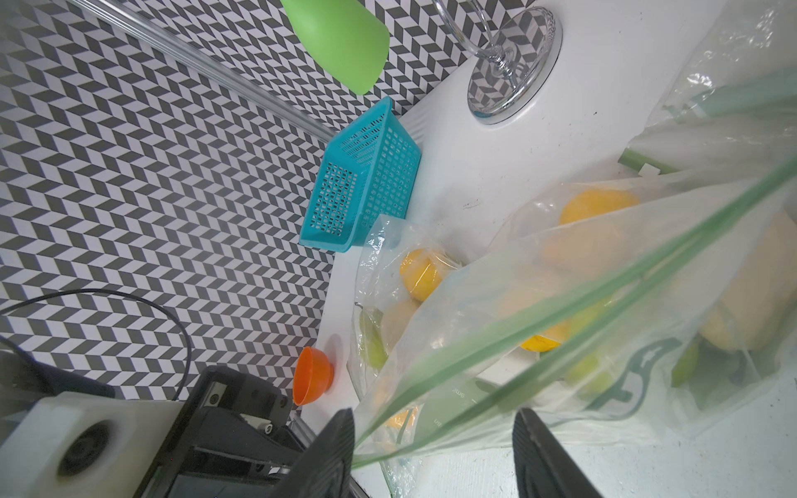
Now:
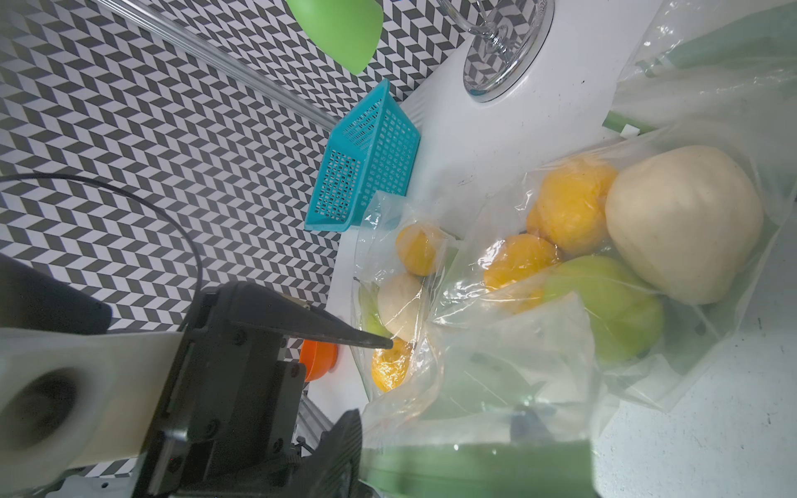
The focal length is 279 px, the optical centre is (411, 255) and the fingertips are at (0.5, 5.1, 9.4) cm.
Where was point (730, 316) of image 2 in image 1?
[770, 361]
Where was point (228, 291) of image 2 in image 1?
[225, 370]
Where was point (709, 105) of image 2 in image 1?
[734, 151]
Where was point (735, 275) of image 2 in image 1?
[781, 322]
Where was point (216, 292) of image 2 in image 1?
[215, 370]
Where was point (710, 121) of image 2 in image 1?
[735, 168]
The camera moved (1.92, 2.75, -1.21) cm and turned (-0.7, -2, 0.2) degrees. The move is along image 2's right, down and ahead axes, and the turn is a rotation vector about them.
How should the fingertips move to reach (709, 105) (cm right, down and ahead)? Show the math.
Match in image 1: (734, 151)
Lens distortion: small
Without the rotation = (734, 151) rotated by (0.7, 2, -0.2) degrees = (759, 141)
Shift in x = 759 - 709 = 50 px
Pixels from centre = 759 - 411 = 348 px
Depth = (focal length * move right - pixels from centre * move ahead) / shift = (279 * 1.92 - 348 * (-1.21)) / 50 = (535.68 - (-421.08)) / 50 = 956.76 / 50 = 19.1 cm
Right of the camera: about 20.4 cm
Down from the camera: about -9.7 cm
From the fingertips = (right, down, depth) - fingertips = (20.4, -9.7, 19.1) - (0.5, 5.1, 9.4) = (19.9, -14.8, 9.7) cm
Would closing now pinch that exact spot? no
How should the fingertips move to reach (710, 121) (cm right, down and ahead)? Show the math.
Match in image 1: (735, 168)
Lens distortion: small
Without the rotation = (735, 168) rotated by (0.7, 2, -0.2) degrees = (760, 159)
Shift in x = 760 - 710 = 50 px
Pixels from centre = 760 - 411 = 349 px
Depth = (focal length * move right - pixels from centre * move ahead) / shift = (279 * 1.92 - 349 * (-1.21)) / 50 = (535.68 - (-422.29)) / 50 = 957.97 / 50 = 19.2 cm
Right of the camera: about 20.6 cm
Down from the camera: about -8.7 cm
From the fingertips = (right, down, depth) - fingertips = (20.6, -8.7, 19.2) - (0.5, 5.1, 9.4) = (20.1, -13.8, 9.8) cm
Would closing now pinch that exact spot? no
